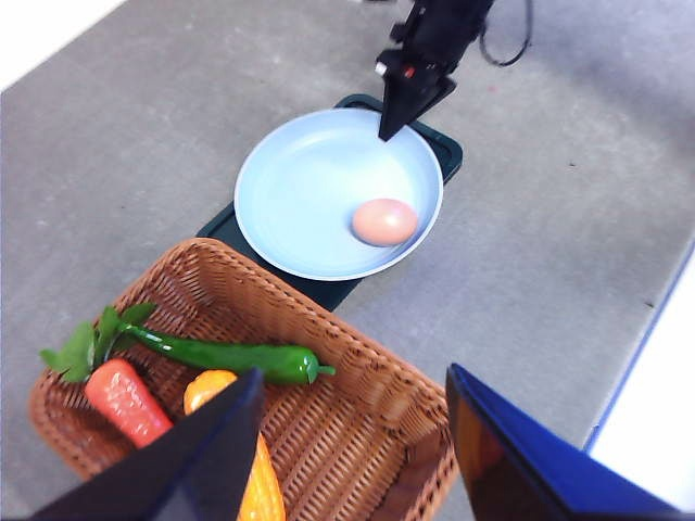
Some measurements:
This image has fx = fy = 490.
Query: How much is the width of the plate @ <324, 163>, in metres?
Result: Around 0.206 m.
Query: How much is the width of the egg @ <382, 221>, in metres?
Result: Around 0.062 m.
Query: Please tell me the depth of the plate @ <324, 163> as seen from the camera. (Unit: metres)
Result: Around 0.546 m.
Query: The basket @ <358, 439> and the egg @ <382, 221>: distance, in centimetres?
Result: Around 19.3 cm.
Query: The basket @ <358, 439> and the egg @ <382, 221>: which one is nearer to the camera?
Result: The basket.
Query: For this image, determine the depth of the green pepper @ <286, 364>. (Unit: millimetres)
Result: Around 393 mm.
